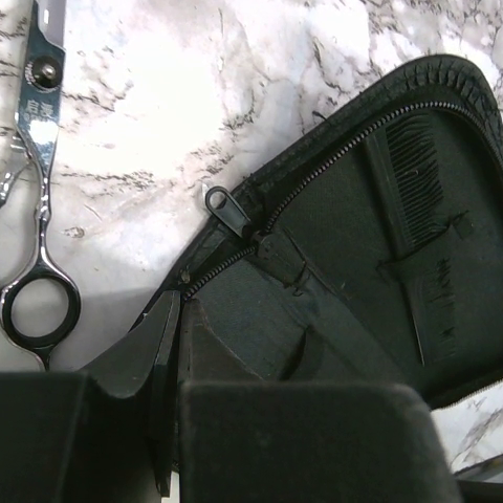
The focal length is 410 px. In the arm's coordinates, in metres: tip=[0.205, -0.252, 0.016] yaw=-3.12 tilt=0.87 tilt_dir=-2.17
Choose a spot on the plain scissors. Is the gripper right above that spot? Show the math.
Plain scissors: at (38, 110)
Spot straight below the gripper: (168, 303)
Offset right in the image ≈ -0.044 m
Offset up in the image ≈ 0.065 m
Image right, in the arm's axes = (cos(yaw), sin(yaw)) = (cos(-3.12), sin(-3.12)) = (-1.000, -0.022)
Image up, in the arm's axes = (-sin(yaw), cos(yaw)) = (0.022, -1.000)
Move = offset right × image right + offset up × image up = -0.044 × (-1.000, -0.022) + 0.065 × (0.022, -1.000) = (0.045, -0.064) m
Goal = tip + move = (0.205, -0.252) + (0.045, -0.064) = (0.250, -0.316) m
Distance to move = √(0.045² + (-0.064)²) = 0.078 m
Lined up (within 0.02 m)? 0.078 ≥ 0.02, so no
